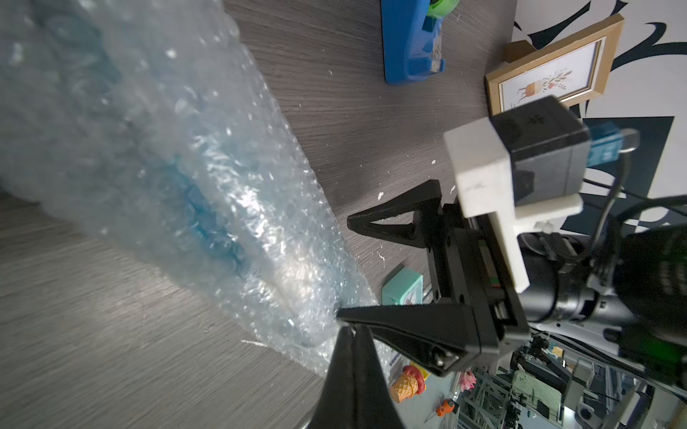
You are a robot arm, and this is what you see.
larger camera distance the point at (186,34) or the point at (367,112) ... the point at (367,112)
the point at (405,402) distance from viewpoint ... 45 centimetres
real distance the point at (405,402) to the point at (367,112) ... 49 centimetres
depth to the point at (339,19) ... 19 centimetres
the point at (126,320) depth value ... 12 centimetres
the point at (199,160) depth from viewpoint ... 8 centimetres
